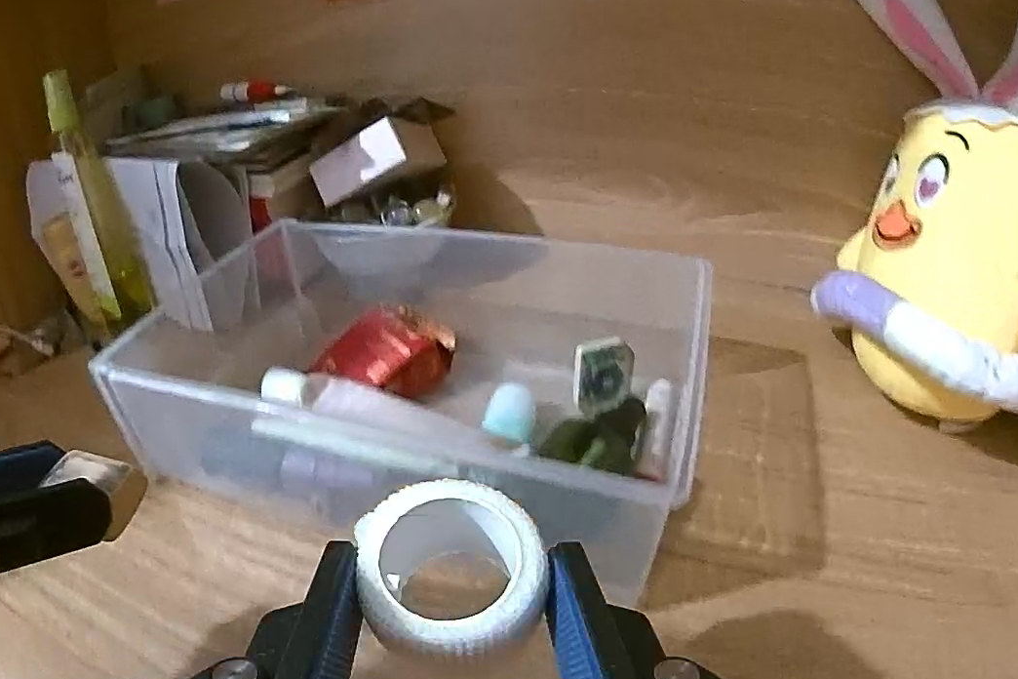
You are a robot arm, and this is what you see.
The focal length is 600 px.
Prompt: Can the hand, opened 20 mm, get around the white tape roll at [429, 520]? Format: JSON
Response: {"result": false}

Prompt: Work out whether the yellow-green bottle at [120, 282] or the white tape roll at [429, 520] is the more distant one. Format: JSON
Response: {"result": "yellow-green bottle"}

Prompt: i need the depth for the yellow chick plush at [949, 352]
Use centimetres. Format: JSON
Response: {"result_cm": 19.5}

